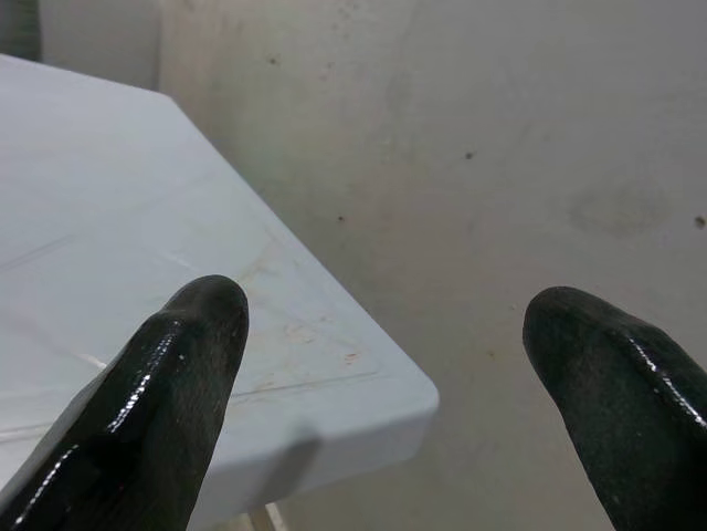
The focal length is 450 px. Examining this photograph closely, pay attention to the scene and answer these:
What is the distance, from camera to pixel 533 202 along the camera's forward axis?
17.55 inches

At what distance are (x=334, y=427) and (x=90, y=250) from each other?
0.20 metres

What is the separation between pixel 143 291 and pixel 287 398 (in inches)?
4.44

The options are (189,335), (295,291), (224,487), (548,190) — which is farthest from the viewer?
(548,190)

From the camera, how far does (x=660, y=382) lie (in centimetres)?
6.6

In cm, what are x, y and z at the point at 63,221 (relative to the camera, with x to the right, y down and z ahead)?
(-20.3, -3.1, 30.8)

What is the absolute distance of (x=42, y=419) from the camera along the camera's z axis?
171mm

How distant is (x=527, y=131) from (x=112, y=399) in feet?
1.53

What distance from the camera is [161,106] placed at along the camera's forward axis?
2.353 ft

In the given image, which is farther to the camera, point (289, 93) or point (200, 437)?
point (289, 93)

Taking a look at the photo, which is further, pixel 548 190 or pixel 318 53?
pixel 318 53

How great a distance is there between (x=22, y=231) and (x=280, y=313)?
0.557 ft

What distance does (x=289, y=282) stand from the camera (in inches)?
13.59

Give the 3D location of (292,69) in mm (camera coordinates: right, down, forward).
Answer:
(-118, -358, 814)

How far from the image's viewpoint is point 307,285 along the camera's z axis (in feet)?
1.15

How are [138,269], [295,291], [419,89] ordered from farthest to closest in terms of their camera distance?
[419,89] → [295,291] → [138,269]

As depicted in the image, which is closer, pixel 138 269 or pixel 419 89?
pixel 138 269

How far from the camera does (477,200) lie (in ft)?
1.62

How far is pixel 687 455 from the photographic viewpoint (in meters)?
0.06

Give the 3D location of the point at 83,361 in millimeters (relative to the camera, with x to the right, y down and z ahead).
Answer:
(-125, 44, 204)

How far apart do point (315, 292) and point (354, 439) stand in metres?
0.14

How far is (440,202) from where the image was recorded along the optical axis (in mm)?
534

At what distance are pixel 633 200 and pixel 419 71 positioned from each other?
0.999 ft
